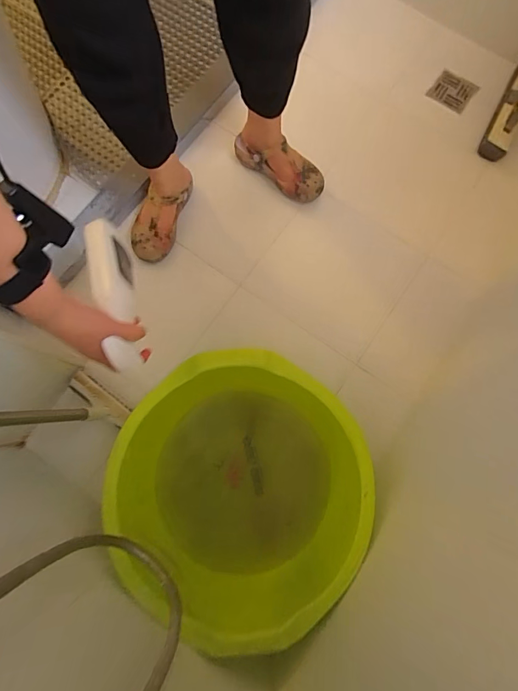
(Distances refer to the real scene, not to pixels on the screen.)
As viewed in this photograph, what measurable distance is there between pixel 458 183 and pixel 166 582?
3.643ft

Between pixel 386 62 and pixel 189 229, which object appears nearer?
pixel 189 229

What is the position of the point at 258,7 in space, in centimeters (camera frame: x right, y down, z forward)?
(-0.1, -52.4, 59.1)

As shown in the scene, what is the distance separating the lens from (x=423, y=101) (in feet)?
3.553

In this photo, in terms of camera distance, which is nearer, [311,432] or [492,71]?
[311,432]

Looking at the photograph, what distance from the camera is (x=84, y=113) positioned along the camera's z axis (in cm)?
96.2

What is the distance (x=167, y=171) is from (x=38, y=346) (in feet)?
1.445

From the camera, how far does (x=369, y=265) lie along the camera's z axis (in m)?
0.912

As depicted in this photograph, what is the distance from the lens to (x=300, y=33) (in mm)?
628

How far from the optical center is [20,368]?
0.670m

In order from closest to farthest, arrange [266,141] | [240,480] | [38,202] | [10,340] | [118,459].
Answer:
[38,202]
[118,459]
[10,340]
[240,480]
[266,141]

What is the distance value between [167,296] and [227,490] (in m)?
0.433

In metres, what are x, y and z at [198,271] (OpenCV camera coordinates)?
(-0.138, -0.171, 0.874)

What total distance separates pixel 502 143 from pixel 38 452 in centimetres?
123.4

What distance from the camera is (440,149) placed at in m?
1.055

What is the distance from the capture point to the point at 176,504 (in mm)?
701

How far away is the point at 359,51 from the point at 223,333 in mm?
938

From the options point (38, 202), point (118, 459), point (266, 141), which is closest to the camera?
point (38, 202)

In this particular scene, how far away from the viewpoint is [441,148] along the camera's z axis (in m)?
1.056

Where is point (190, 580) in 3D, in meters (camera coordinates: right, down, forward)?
(-0.117, 0.403, 0.652)

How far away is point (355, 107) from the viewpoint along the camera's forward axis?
3.645 ft

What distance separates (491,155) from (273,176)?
546 mm

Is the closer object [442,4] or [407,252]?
[407,252]
